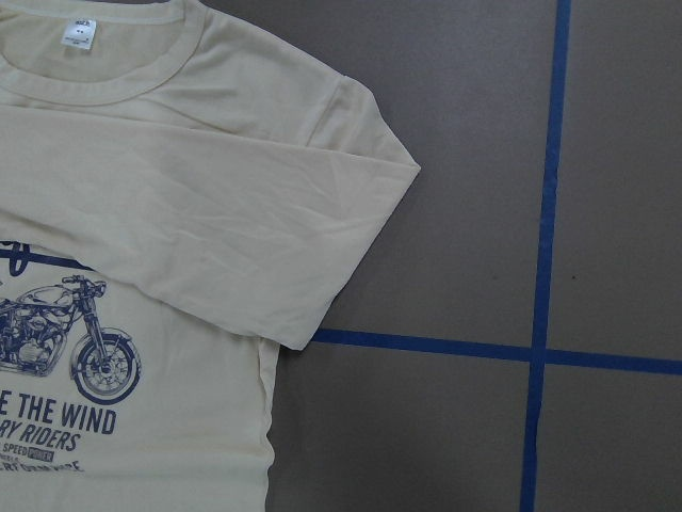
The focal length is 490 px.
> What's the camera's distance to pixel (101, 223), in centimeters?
Somewhere near 36.0 cm.
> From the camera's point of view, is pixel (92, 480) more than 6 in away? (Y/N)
Y.
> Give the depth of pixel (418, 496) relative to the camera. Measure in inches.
Roughly 13.5 in.
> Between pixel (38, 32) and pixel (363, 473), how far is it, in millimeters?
Just about 409 mm.
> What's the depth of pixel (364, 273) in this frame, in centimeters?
That's 35.5 cm.
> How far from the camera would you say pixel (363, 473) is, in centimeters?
It's roughly 34.6 cm from the lens.
